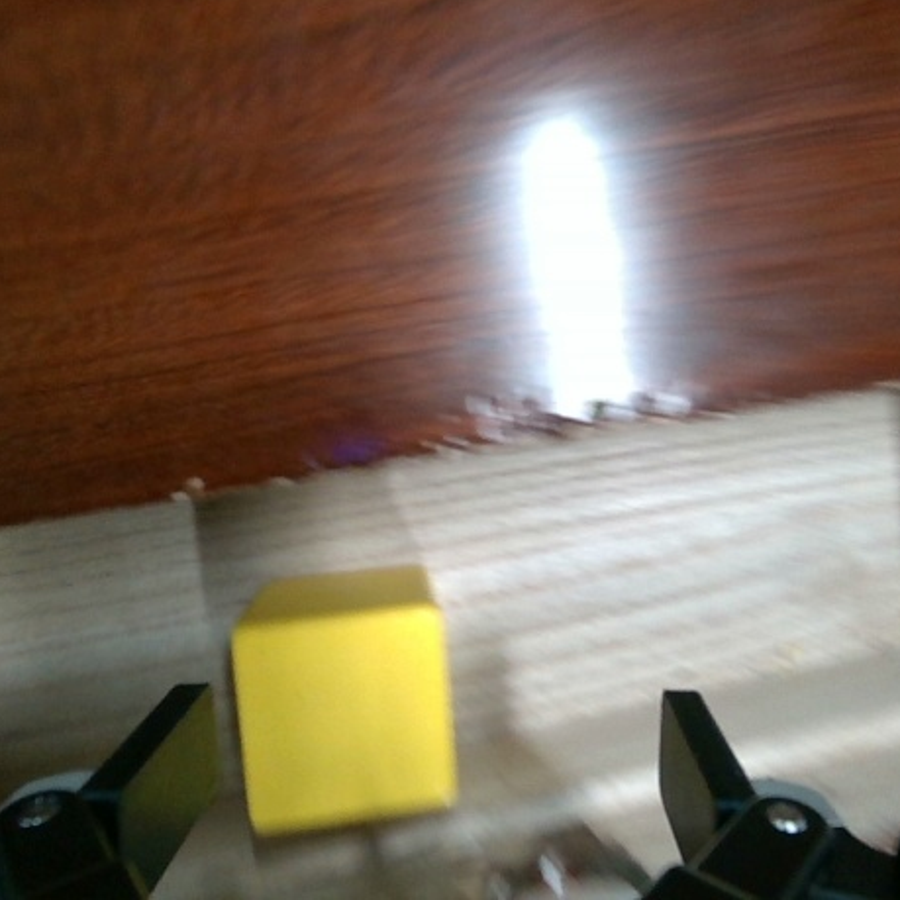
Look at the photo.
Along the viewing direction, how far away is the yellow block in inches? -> 6.8
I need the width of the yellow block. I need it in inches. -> 1.9
